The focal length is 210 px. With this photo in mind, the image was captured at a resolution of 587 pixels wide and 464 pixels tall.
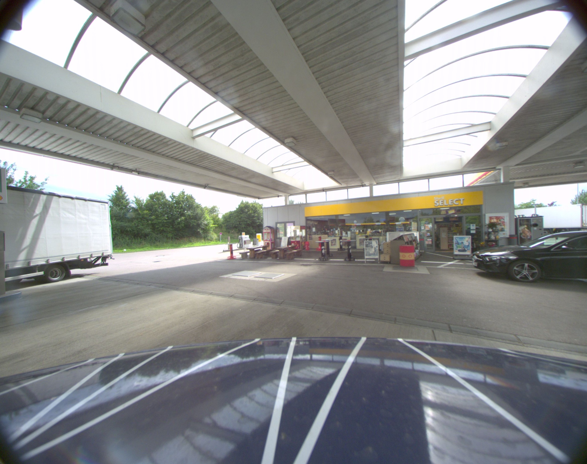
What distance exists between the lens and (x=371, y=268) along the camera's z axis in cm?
939

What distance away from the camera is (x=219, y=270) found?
10.7 metres

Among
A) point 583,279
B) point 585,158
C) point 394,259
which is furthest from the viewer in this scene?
point 585,158

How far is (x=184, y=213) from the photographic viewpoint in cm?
3081

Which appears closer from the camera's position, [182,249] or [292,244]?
[292,244]

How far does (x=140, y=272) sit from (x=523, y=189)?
30197mm

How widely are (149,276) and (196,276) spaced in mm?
2637

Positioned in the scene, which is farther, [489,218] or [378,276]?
[489,218]

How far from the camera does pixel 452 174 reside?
13018mm

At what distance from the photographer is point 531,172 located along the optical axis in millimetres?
13125

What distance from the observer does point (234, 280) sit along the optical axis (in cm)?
792

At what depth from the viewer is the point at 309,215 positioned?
17.2m

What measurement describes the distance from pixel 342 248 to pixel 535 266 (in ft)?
34.9

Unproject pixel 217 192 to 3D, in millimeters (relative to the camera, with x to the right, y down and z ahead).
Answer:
(-5754, -3134, 15438)

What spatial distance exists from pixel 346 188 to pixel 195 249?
65.0ft

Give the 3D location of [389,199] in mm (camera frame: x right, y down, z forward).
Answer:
(6612, -2407, 14355)

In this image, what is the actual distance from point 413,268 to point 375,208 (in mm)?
7002

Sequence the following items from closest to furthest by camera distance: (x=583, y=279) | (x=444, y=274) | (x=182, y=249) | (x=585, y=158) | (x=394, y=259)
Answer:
(x=583, y=279) < (x=444, y=274) < (x=394, y=259) < (x=585, y=158) < (x=182, y=249)

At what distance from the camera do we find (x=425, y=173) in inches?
505

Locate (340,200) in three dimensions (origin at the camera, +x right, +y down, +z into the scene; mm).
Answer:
(3522, -2579, 15949)

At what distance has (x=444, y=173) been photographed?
12.9 m

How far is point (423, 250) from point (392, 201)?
3.74 m

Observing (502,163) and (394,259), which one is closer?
(394,259)
